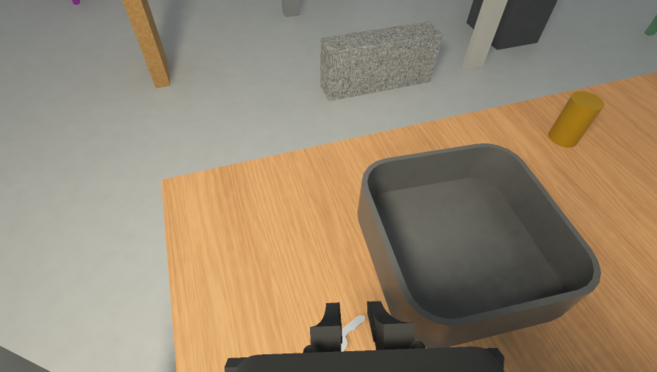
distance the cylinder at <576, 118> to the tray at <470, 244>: 0.18 m
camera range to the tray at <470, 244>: 0.33 m
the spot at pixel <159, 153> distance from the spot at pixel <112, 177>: 0.20 m
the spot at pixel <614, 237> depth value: 0.34 m
